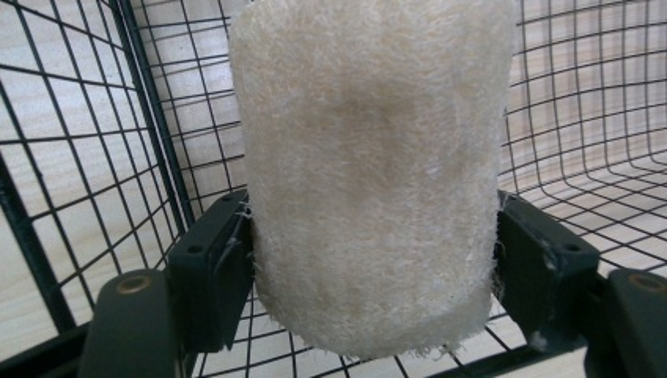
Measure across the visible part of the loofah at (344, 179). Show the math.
True size ≈ 5.3 cm
Edge pixels: (249, 179), (496, 179)
Size in pixels = 496 - 249 = 247 px
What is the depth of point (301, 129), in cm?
6.2
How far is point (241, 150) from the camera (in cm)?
14.1
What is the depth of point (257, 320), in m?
0.16
